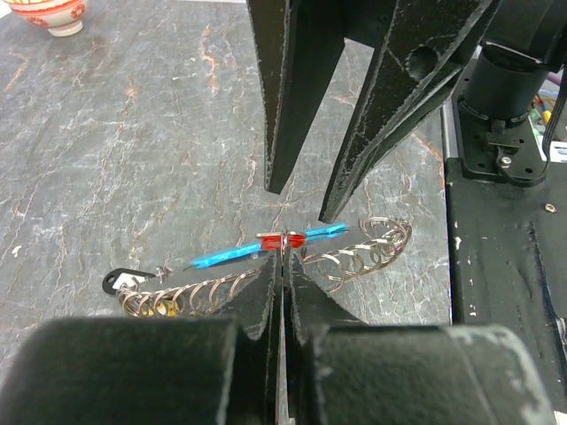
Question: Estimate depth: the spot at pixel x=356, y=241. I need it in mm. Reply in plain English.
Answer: The depth of the spot at pixel x=356, y=241 is 280 millimeters.

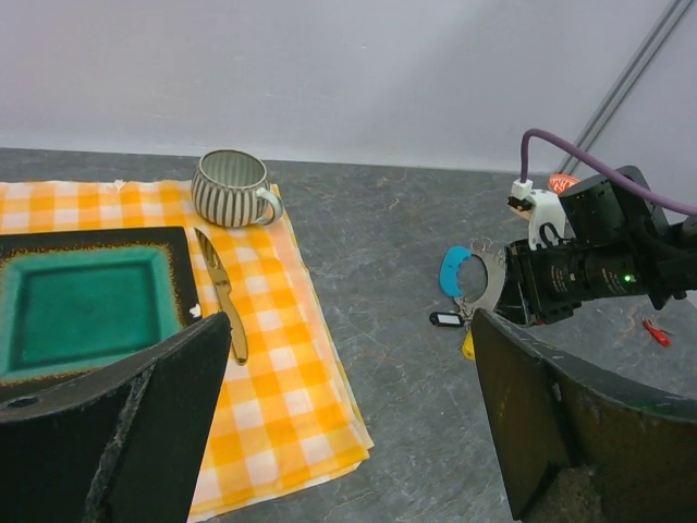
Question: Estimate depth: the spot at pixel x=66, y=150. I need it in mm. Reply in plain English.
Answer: The depth of the spot at pixel x=66, y=150 is 612 millimeters.

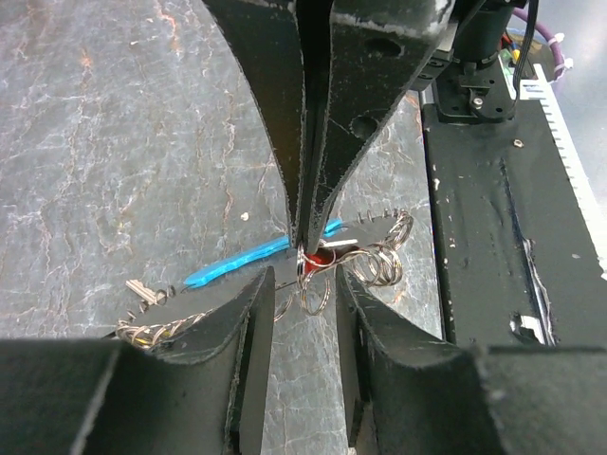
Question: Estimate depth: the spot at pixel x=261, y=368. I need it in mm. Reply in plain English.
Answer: The depth of the spot at pixel x=261, y=368 is 107 millimeters.

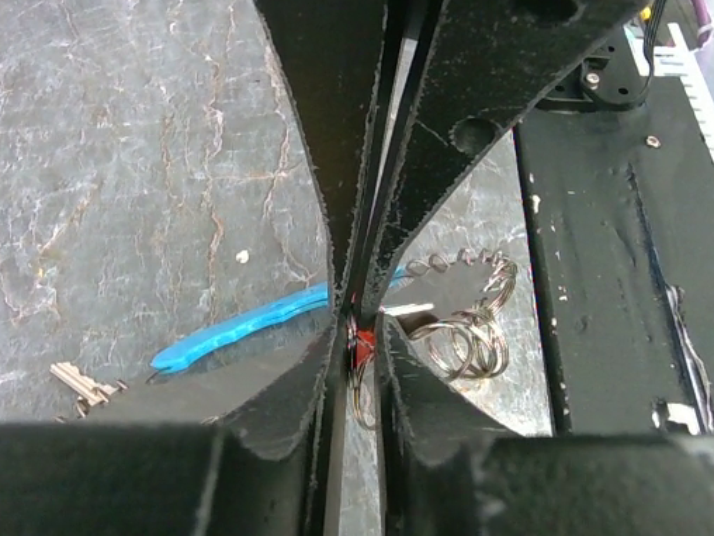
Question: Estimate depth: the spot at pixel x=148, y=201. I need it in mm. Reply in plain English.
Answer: The depth of the spot at pixel x=148, y=201 is 301 millimeters.

